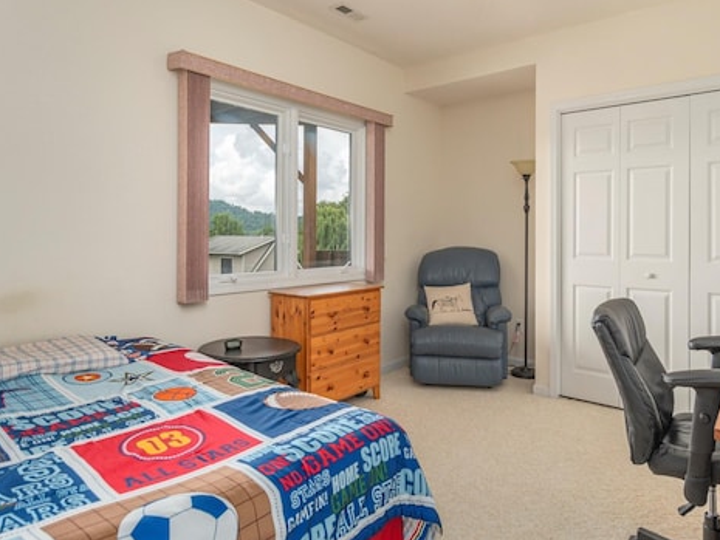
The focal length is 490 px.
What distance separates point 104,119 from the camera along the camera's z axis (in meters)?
2.66

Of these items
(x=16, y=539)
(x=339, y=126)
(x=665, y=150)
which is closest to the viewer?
(x=16, y=539)

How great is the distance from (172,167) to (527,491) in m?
2.56

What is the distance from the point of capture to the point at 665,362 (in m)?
3.15

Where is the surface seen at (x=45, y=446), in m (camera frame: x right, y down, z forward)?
(-0.85, 0.48, 1.50)

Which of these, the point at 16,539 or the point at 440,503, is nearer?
the point at 16,539

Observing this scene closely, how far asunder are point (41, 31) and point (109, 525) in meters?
2.34

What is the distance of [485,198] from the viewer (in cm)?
458

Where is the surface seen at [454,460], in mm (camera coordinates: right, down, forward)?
(517, 1010, 2679)

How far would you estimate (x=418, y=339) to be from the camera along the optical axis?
3882mm

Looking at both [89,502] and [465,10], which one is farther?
[465,10]

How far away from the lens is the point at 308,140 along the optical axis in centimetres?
383

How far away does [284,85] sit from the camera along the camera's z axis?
337 centimetres

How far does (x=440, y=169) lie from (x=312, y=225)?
167 cm

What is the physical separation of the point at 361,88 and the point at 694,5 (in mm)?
2431

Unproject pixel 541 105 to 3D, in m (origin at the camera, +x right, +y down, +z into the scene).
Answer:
(1.38, -1.25, 3.52)

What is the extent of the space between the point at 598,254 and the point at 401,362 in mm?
1997

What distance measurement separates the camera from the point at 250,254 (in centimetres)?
350

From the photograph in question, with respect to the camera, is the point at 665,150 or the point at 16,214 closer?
the point at 16,214

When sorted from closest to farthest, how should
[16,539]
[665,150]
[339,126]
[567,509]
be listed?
[16,539]
[567,509]
[665,150]
[339,126]

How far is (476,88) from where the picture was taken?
4203 mm

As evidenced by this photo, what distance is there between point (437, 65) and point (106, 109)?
8.71ft

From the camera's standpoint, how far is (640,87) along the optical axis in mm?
3025
